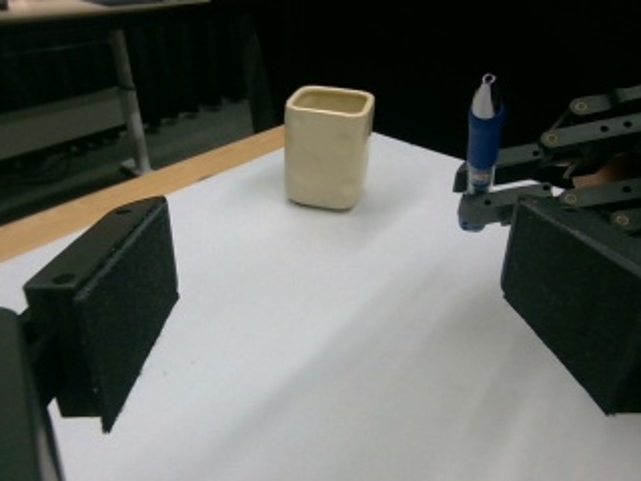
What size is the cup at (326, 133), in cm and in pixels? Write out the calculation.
True size ≈ 12.8 cm
Opposite edges: (317, 205), (332, 86)
Size in pixels = √((332 - 317)² + (205 - 86)²) = 120 px
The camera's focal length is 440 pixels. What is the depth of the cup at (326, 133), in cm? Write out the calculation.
Distance = focal length × true size / size in pixels = 440 × 12.8 / 120 = 46.9 cm
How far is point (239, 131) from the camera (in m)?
2.313
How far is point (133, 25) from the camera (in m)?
1.140
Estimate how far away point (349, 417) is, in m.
0.263
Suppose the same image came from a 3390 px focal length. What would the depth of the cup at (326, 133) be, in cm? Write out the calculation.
Distance = focal length × true size / size in pixels = 3390 × 12.8 / 120 = 361.6 cm
